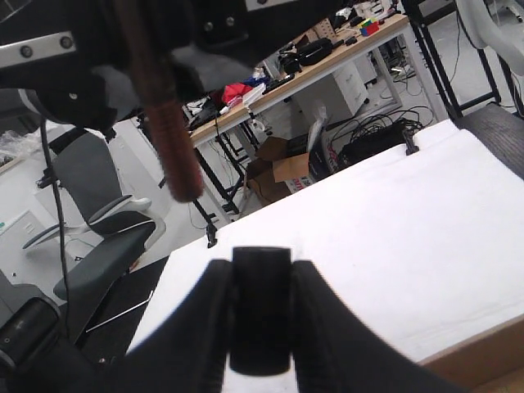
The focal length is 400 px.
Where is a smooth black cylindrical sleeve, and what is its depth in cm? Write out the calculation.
Location: (260, 314)
Endpoints: (233, 310), (290, 312)
Size in pixels = sqrt((290 - 233)**2 + (312 - 310)**2) = 57 px
Actual size ~ 1.5 cm
Depth = focal length * actual size / size in pixels = 400 * 1.5 / 57 = 10.5 cm
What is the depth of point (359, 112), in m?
3.290
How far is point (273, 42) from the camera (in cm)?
16.2
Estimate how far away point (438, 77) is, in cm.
200.6
